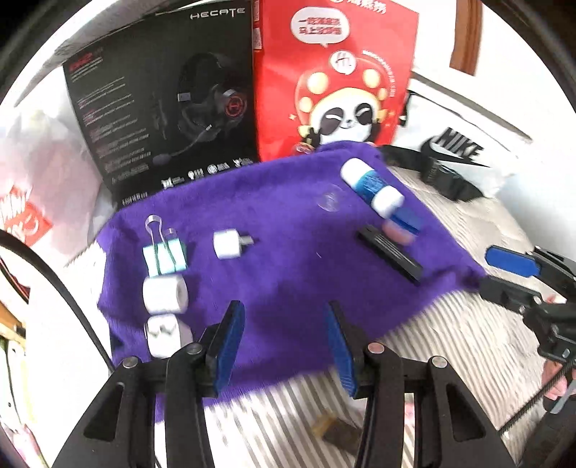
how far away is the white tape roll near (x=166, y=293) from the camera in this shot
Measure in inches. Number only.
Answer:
6.1
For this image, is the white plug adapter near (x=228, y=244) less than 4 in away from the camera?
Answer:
No
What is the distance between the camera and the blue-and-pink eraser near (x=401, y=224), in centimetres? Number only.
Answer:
19.6
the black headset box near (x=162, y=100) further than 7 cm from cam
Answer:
Yes
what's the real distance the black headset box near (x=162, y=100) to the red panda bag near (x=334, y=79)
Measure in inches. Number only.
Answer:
7.8
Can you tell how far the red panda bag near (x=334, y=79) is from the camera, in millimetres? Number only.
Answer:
202
